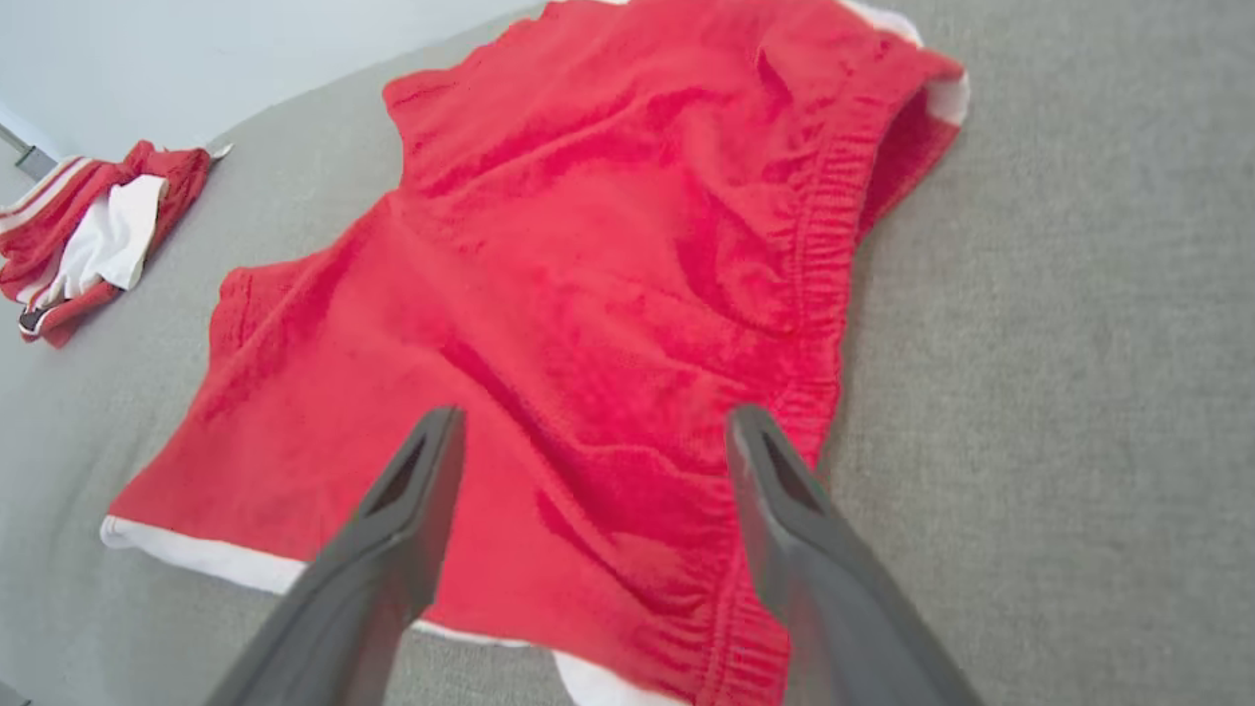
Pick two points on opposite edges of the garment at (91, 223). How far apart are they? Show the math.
Physical size ~ 15.4 cm
Edge pixels: (6, 296), (177, 151)
Size in pixels = sqrt((177 - 6)**2 + (296 - 151)**2) = 224 px
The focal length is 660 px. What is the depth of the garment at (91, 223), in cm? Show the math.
Depth = focal length * physical size / size in pixels = 660 * 15.4 / 224 = 45.4 cm
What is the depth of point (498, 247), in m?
0.250
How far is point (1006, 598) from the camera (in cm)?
13.4
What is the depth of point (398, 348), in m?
0.241
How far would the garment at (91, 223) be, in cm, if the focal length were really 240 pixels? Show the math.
Depth = focal length * physical size / size in pixels = 240 * 15.4 / 224 = 16.5 cm
